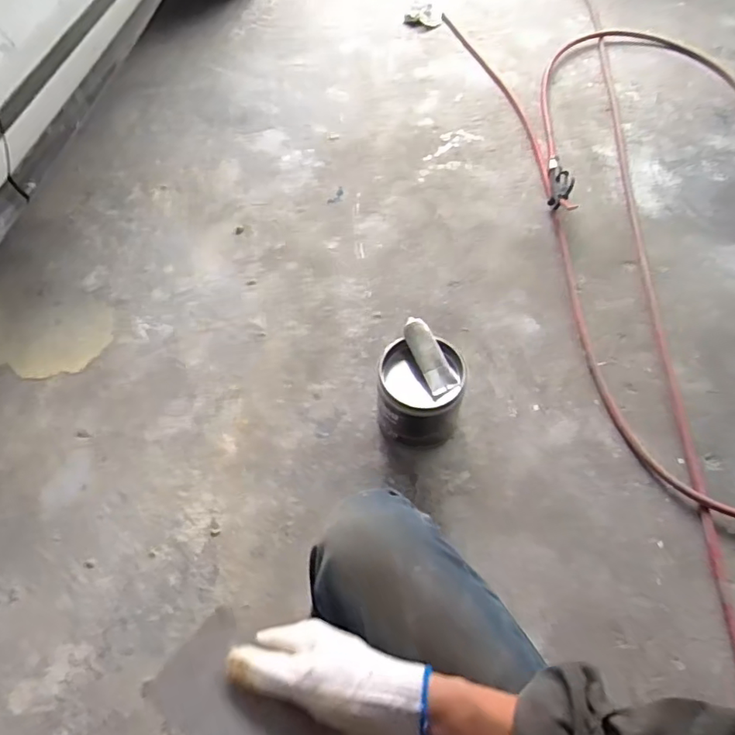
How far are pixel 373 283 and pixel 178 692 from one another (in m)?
0.980

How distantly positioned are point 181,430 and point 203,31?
1386 mm

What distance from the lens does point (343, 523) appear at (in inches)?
19.13

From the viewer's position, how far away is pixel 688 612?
88.7cm

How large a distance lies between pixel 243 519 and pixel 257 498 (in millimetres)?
41

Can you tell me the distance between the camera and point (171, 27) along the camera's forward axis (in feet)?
5.574

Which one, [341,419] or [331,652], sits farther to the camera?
[341,419]

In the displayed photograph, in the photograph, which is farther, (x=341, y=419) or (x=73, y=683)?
(x=341, y=419)

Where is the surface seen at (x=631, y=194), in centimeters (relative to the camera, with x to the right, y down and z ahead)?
(66.4, -43.6, 141.9)

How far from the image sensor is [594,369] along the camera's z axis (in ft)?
3.725

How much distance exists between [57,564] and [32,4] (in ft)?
3.078

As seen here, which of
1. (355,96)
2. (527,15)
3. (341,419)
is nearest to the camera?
(341,419)

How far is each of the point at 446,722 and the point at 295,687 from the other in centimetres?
10.5

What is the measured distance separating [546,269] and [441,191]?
32.5 centimetres

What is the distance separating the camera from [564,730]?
0.375m

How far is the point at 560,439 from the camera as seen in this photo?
1.059 m

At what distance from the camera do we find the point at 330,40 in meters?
1.761

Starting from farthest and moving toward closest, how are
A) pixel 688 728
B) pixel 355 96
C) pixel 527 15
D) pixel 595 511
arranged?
pixel 527 15
pixel 355 96
pixel 595 511
pixel 688 728

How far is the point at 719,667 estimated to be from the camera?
0.841 m

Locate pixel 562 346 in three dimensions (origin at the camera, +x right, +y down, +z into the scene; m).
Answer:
(0.401, -0.044, 1.162)

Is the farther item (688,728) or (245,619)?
(245,619)

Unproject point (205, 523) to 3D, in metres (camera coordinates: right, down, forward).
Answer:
(-0.285, 0.274, 0.992)

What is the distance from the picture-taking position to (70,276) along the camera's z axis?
1286mm
